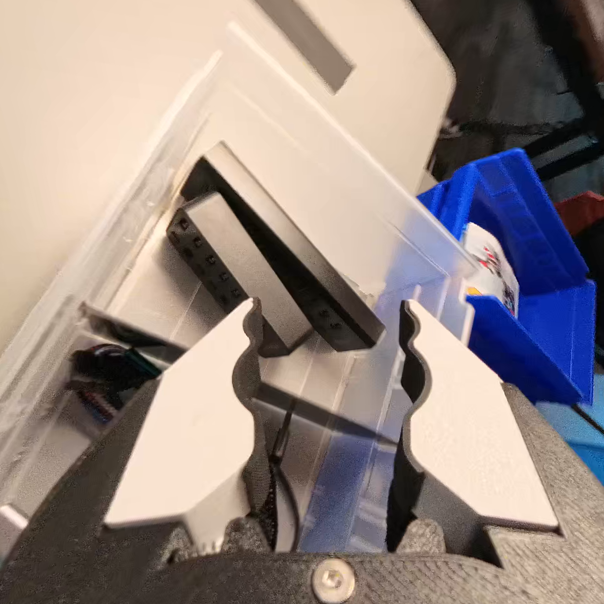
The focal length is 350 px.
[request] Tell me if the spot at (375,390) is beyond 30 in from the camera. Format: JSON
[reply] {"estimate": false}
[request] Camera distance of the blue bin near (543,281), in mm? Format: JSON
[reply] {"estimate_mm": 546}
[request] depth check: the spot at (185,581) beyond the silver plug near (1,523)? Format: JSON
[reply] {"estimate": false}
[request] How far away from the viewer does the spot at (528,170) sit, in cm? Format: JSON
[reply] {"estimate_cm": 42.2}
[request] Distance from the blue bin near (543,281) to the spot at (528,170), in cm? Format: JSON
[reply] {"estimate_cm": 21.2}
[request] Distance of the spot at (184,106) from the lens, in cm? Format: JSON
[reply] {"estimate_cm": 16.5}
